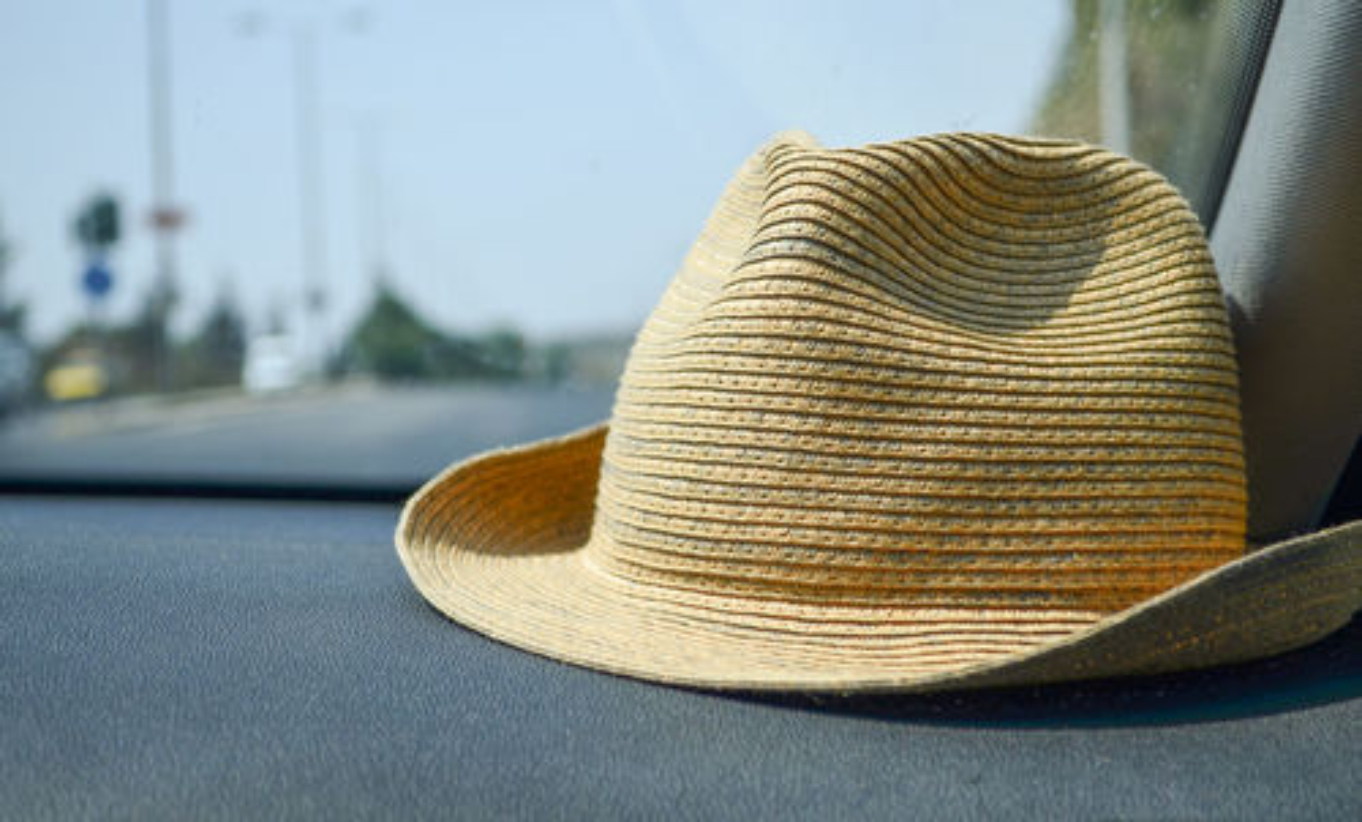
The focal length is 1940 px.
Could you tell me the width of the hat crown at (932, 387)?
[a] 7 inches
[b] 11 inches
-> a
Please report the distance between the lens and the hat crown at (932, 387).
[a] 35 inches
[b] 22 inches
-> b
